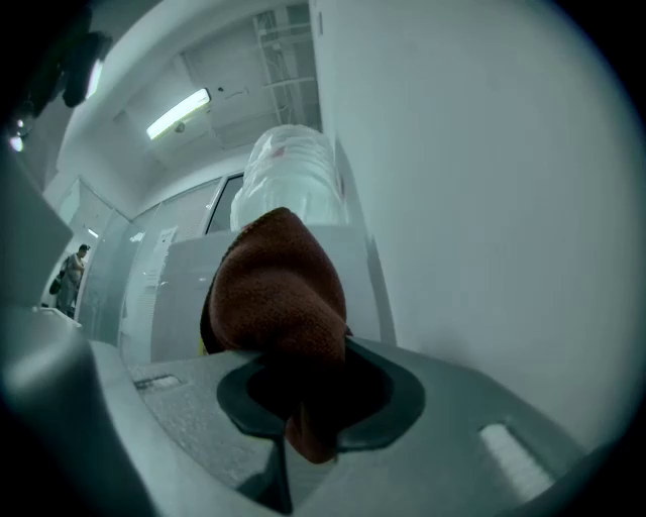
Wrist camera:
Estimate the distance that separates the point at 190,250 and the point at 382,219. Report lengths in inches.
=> approx. 8.9 inches
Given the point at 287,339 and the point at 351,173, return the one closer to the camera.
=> the point at 287,339
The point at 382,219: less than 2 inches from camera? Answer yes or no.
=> no
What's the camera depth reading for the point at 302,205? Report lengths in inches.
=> approx. 9.8 inches
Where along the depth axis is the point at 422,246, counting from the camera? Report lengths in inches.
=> approx. 2.9 inches
